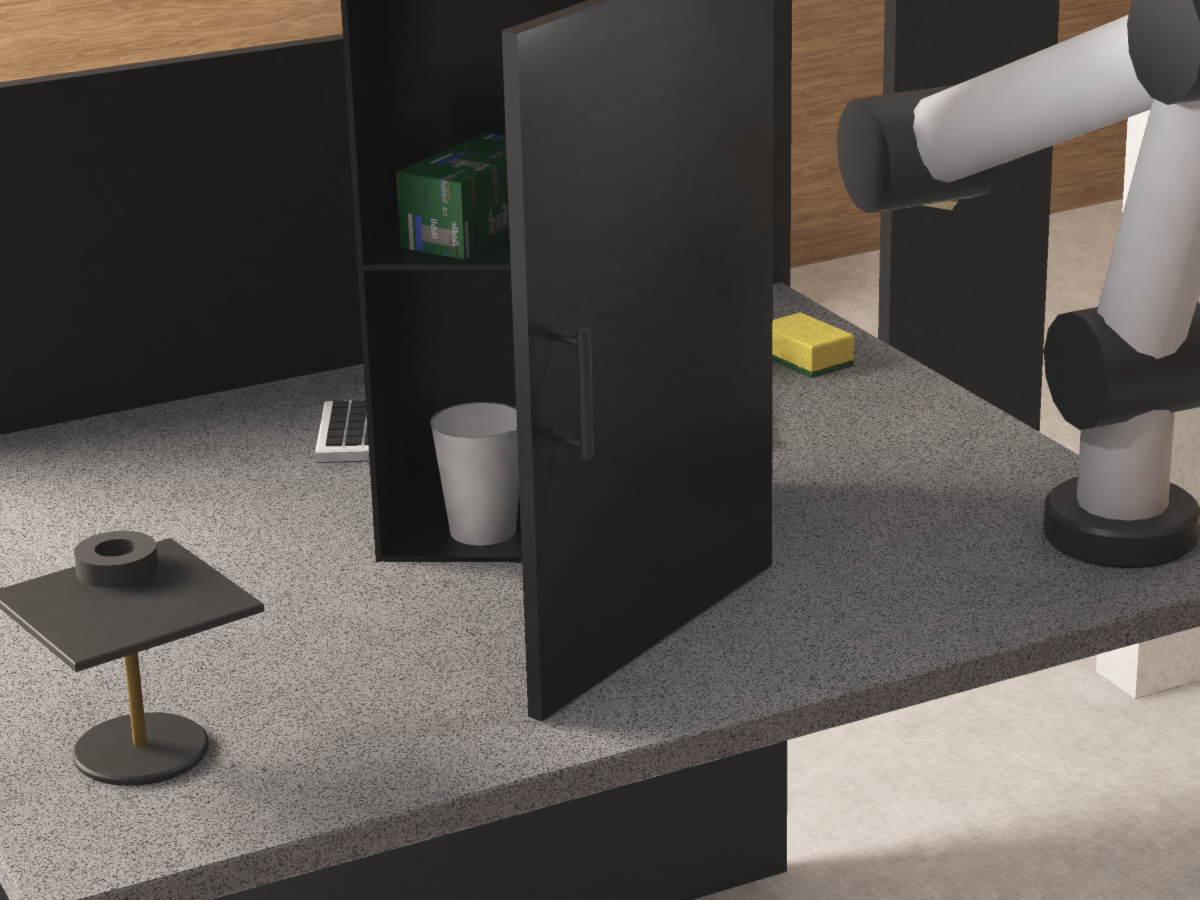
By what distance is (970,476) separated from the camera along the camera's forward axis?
2521 mm

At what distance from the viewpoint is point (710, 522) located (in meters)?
2.24

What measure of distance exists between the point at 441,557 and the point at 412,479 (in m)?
0.18

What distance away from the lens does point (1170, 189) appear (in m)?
2.17

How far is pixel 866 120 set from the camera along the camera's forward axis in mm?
2386

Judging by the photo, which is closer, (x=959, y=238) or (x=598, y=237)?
(x=598, y=237)

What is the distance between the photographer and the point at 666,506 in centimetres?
217.9

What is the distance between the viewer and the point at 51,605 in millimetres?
2006

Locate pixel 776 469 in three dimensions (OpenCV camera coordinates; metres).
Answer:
(0.170, 0.019, 2.547)

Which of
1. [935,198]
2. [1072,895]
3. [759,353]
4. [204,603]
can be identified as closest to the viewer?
[204,603]

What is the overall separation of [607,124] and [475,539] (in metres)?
0.53

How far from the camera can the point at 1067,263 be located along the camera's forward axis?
545.5 centimetres

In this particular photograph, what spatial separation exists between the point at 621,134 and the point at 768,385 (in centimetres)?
34.7

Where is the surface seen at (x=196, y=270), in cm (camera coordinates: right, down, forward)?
(-41.3, -18.4, 270.5)

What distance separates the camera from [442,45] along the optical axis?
236.3cm

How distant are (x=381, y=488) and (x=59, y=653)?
19.53 inches
